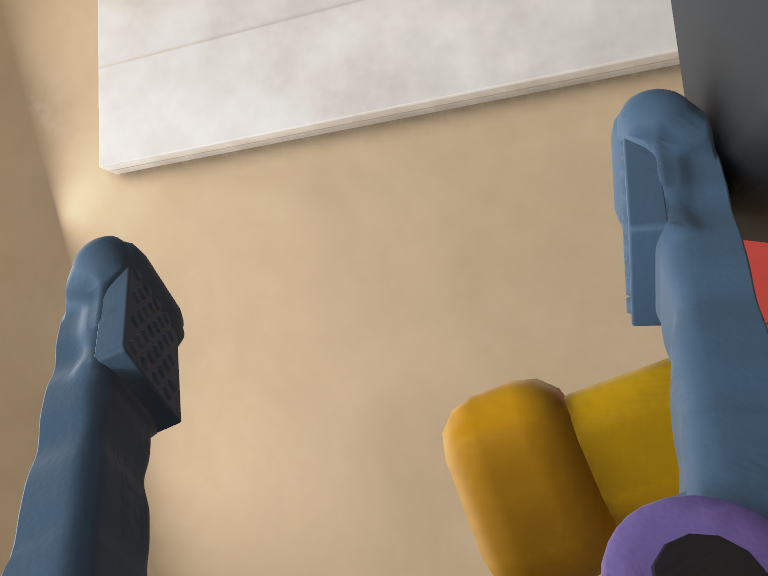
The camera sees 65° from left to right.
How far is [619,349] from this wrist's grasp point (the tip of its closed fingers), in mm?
1023

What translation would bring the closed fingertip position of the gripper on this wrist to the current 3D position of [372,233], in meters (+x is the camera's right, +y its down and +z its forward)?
(-0.021, -0.095, 1.091)

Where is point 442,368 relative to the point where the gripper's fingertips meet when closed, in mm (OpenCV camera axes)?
(113, 168, 1019)

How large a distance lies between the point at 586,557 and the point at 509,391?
1.13 inches

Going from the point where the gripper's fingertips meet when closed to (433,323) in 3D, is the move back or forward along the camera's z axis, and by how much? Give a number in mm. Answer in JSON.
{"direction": "forward", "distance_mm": 1033}

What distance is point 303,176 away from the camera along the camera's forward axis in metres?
1.29

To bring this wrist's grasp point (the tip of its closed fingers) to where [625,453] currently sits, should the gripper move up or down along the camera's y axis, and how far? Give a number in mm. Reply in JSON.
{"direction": "down", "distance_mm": 42}

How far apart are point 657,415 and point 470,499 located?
0.112ft

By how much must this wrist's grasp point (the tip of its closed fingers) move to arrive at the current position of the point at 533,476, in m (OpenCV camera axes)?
(0.027, 0.046, -0.035)

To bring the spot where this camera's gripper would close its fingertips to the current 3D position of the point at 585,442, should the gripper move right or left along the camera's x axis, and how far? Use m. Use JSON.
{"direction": "right", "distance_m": 0.036}

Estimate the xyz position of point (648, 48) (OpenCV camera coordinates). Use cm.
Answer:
(45.5, -41.2, 104.4)

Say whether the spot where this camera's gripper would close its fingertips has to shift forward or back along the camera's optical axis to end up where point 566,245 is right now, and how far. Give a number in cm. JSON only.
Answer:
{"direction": "forward", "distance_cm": 97.4}

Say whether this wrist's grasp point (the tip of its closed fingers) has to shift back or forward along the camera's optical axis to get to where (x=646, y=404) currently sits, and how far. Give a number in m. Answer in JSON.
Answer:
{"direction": "back", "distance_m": 0.034}

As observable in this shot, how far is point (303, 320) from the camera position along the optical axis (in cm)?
125.2

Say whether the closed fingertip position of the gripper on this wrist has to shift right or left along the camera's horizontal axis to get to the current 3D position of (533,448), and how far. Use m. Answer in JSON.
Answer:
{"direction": "right", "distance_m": 0.027}

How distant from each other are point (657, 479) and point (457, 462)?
0.03 m

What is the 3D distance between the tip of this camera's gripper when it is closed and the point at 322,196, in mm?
1155

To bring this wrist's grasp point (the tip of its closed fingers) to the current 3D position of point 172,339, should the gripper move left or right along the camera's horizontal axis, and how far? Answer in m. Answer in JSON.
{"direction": "left", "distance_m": 0.045}

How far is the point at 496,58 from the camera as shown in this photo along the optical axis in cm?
112.4

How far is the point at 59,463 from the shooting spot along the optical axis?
0.09 meters
